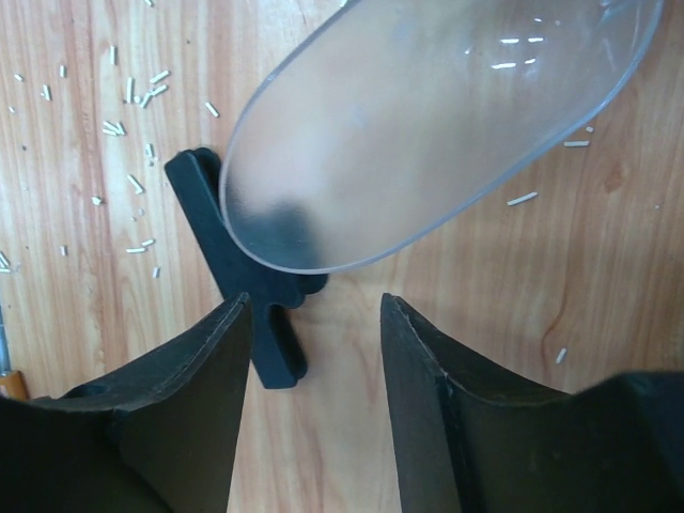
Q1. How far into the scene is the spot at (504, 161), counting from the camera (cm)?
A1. approximately 15.6cm

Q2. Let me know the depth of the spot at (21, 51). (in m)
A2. approximately 0.181m

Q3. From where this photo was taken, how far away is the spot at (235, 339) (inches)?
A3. approximately 4.8in

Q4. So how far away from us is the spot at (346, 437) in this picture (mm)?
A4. approximately 195mm

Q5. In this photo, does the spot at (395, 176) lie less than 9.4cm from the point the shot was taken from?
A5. no

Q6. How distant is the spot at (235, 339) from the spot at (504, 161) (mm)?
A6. approximately 105mm

